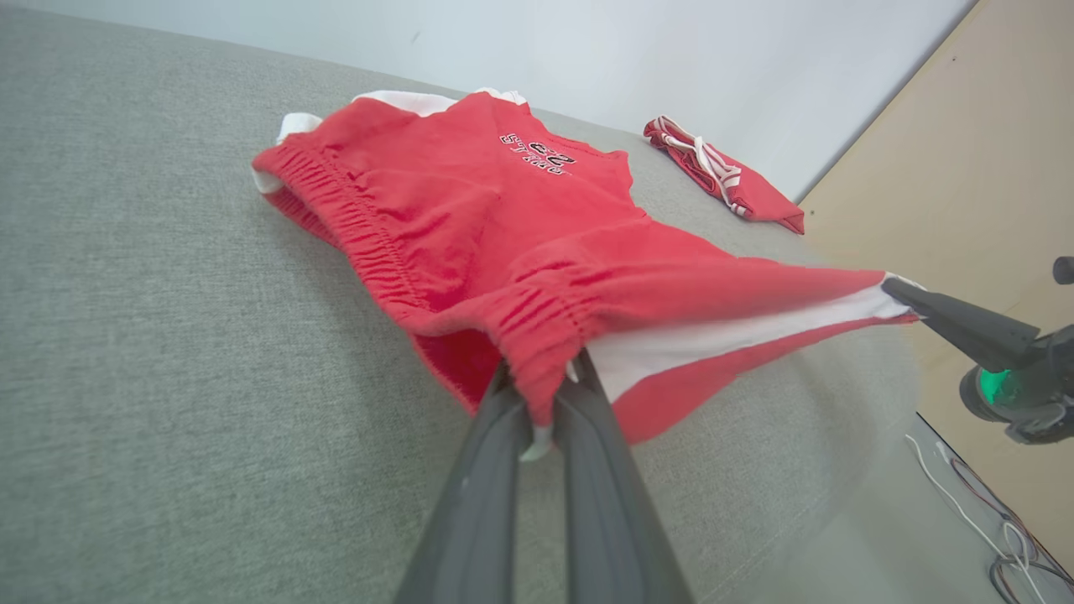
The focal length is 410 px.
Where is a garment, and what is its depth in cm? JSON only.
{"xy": [732, 183], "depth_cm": 46.4}
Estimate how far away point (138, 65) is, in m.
0.22
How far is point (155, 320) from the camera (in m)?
0.14
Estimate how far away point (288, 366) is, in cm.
14.7
